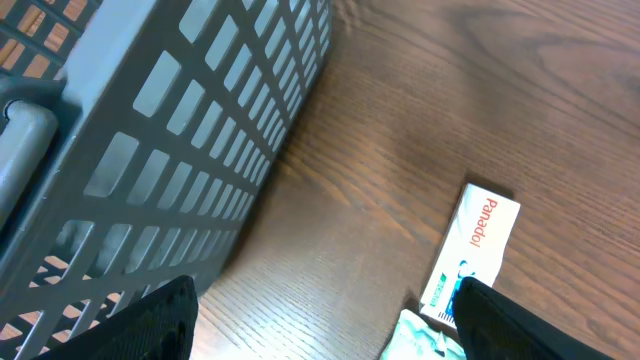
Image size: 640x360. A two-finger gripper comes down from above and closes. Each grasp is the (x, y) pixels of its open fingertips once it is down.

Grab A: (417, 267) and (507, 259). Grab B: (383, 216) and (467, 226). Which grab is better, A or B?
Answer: A

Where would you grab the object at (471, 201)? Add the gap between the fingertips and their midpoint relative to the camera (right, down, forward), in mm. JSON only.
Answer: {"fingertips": [[429, 240], [504, 273]], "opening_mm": 75, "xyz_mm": [138, 74, 312]}

